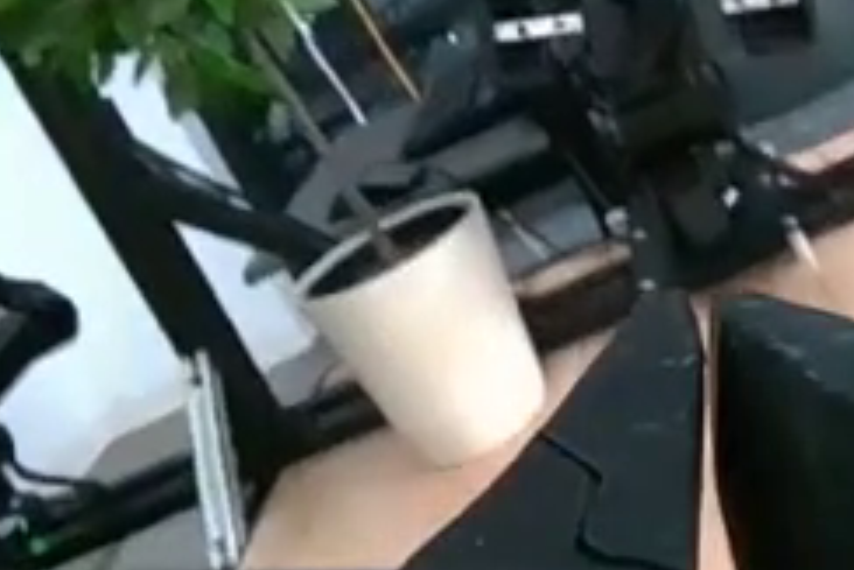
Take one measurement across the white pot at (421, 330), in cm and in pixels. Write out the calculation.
Physical size: about 11.1 cm
Edge pixels: (358, 380), (513, 290)
Apparent size = sqrt((513 - 358)^2 + (380 - 290)^2) = 179 px
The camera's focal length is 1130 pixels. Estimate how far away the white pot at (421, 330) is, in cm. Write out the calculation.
Depth = focal length * physical size / apparent size = 1130 * 11.1 / 179 = 70.1 cm
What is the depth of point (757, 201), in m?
0.81
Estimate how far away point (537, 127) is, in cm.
121.9
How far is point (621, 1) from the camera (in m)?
0.61
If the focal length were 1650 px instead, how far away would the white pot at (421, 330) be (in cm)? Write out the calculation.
Depth = focal length * physical size / apparent size = 1650 * 11.1 / 179 = 102.3 cm
